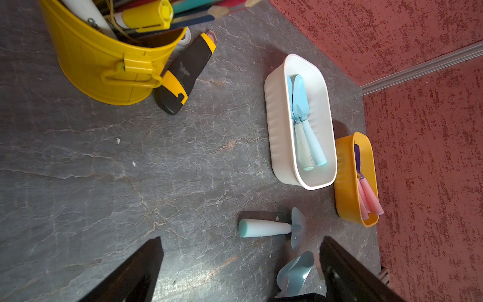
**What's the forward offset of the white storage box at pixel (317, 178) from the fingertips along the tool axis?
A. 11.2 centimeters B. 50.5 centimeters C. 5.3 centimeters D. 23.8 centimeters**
D

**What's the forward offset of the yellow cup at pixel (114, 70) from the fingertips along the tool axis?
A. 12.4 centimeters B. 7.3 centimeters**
B

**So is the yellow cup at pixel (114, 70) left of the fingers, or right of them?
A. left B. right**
A

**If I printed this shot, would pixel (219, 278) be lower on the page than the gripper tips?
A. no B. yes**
B

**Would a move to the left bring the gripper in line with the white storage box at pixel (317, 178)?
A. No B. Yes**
A

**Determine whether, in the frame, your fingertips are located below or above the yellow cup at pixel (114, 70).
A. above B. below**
B

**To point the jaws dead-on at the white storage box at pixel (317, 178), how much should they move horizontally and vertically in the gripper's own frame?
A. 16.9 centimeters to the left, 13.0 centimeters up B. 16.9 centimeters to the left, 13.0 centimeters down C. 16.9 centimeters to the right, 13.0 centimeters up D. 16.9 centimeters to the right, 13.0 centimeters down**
D

